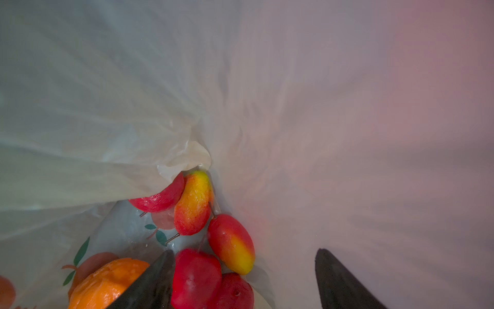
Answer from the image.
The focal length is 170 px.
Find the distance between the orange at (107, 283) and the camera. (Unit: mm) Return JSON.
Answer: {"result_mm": 157}
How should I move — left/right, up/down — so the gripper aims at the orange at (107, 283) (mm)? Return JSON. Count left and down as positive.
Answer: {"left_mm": 126, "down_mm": 77}
